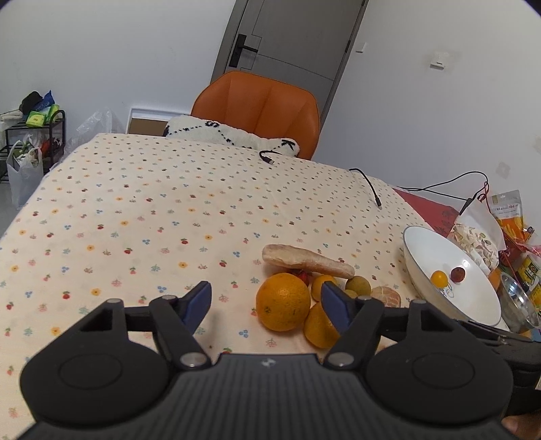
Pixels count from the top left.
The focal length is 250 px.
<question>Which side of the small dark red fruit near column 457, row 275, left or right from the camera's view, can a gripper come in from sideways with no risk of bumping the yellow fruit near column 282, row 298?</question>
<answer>right</answer>
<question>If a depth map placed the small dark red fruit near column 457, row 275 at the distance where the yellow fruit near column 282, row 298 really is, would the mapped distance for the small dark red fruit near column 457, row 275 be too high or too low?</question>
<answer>too low</answer>
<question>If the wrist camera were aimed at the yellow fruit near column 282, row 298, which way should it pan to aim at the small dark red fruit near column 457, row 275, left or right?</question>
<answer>right</answer>
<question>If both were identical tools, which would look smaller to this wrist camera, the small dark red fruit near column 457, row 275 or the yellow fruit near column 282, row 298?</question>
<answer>the small dark red fruit</answer>
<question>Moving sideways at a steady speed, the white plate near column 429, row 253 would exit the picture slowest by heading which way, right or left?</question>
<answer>left</answer>
